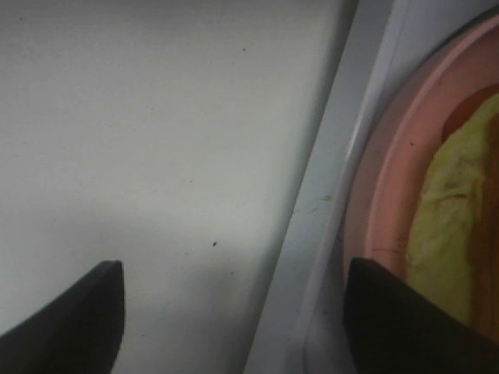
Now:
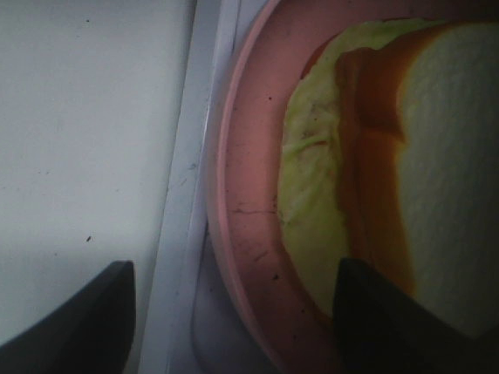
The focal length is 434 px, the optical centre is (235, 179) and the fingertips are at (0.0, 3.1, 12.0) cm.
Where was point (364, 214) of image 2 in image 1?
[494, 272]
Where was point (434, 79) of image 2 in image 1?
out of view
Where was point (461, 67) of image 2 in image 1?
out of view
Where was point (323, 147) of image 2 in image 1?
[462, 201]
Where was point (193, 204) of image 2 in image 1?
[324, 233]
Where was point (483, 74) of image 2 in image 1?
out of view
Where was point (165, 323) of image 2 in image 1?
[281, 335]
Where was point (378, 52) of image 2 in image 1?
out of view
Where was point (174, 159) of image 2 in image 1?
[304, 186]
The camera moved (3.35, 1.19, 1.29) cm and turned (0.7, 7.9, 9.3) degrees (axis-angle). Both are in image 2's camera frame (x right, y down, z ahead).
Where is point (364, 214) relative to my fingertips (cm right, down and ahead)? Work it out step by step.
Match in image 1: (494, 272)
Lens distortion: small
Without the rotation = (494, 272) rotated by (-0.7, -7.9, -9.3) degrees = (430, 235)
Parallax in x = 430 - 364 = 66 px
Pixels from centre = 430 - 235 = 195 px
Depth = (focal length × move right - pixels from centre × move ahead) / parallax = (434 × 3.35 - 195 × 1.29) / 66 = (1453.9 - 251.55) / 66 = 1202.35 / 66 = 18.2 cm
Right of the camera = (x - centre x) × depth / focal length = (364 - 235) × 18.2 / 434 = 5.4 cm
Down from the camera = (y - centre y) × depth / focal length = (214 - 179) × 18.2 / 434 = 1.5 cm
From the fingertips = (right, down, depth) - fingertips = (5.4, 1.5, 18.2) - (0.0, 3.1, 12.0) = (5.4, -1.6, 6.2) cm
If I closed now, would that point be between the fingertips? no
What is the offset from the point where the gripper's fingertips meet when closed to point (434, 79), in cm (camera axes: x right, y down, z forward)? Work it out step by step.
Match in image 1: out of view, so can't triangulate
Depth ≈ 17.5 cm
Right of the camera = (x - centre x) × depth / focal length = (434 - 235) × 17.5 / 434 = 8.0 cm
Down from the camera = (y - centre y) × depth / focal length = (79 - 179) × 17.5 / 434 = -4.0 cm
From the fingertips = (right, down, depth) - fingertips = (8.0, -4.0, 17.5) - (0.0, 3.1, 12.0) = (8.0, -7.1, 5.5) cm
If I closed now, would that point be between the fingertips? no
